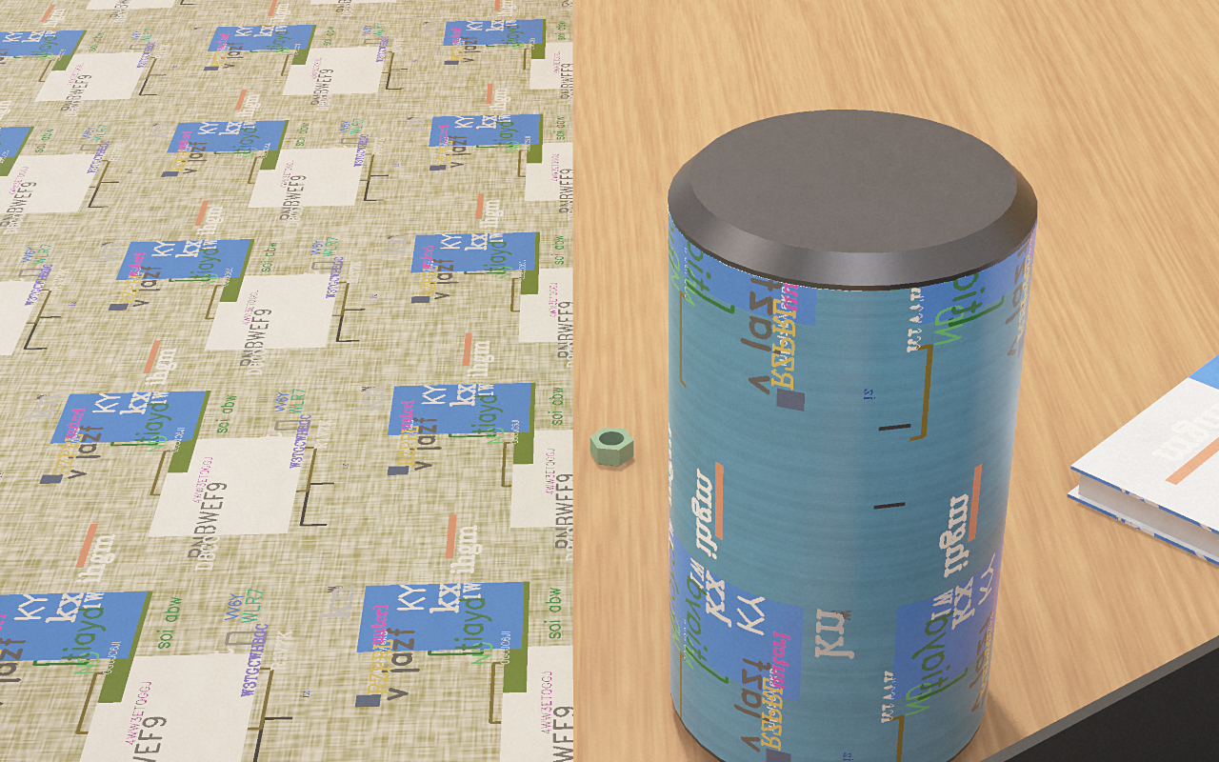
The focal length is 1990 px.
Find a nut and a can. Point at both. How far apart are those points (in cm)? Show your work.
Nut: at (611, 446), depth ≈ 49.4 cm
Can: at (841, 432), depth ≈ 34.6 cm
Offset across the image ≈ 4.0 cm
Depth offset = 49.4 - 34.6 = 14.8 cm
Total distance = √(offset across the image² + depth offset²) = √(4.0² + 14.8²) = 15.3 cm
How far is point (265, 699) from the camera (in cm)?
166.8
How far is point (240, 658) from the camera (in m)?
1.714
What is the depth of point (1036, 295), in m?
0.565
